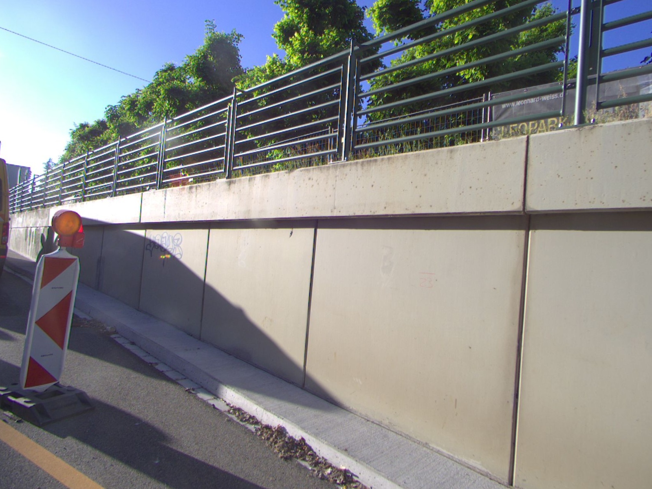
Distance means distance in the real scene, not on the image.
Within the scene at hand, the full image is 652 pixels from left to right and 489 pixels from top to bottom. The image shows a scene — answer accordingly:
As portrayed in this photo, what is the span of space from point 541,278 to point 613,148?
2.78 feet

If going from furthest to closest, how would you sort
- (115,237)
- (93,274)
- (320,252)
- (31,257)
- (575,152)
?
(31,257)
(93,274)
(115,237)
(320,252)
(575,152)

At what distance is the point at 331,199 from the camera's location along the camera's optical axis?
377 cm

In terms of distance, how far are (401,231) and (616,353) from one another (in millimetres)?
1661

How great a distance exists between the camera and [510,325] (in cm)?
269

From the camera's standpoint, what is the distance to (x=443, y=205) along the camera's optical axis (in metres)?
3.00

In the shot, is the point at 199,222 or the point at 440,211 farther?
the point at 199,222

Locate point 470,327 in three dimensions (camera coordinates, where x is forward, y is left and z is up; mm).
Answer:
(2879, -1052, -580)

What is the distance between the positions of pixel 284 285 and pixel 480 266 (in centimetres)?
211

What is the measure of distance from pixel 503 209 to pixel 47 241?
1187 cm

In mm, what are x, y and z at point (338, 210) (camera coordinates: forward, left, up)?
(3691, -121, 301)

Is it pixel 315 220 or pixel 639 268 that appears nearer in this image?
pixel 639 268

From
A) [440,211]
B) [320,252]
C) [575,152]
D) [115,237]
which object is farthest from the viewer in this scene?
[115,237]

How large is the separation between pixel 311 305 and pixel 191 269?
240 centimetres

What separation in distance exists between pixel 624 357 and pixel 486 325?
804 mm

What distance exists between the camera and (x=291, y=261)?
423cm

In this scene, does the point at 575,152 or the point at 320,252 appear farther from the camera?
the point at 320,252

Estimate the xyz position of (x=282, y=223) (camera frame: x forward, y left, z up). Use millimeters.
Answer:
(4370, 468, 217)

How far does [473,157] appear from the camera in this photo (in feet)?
9.44

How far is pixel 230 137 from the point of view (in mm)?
5333

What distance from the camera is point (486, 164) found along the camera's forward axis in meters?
2.80

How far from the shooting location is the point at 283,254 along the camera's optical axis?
4.34 m

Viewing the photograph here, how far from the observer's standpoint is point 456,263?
300cm
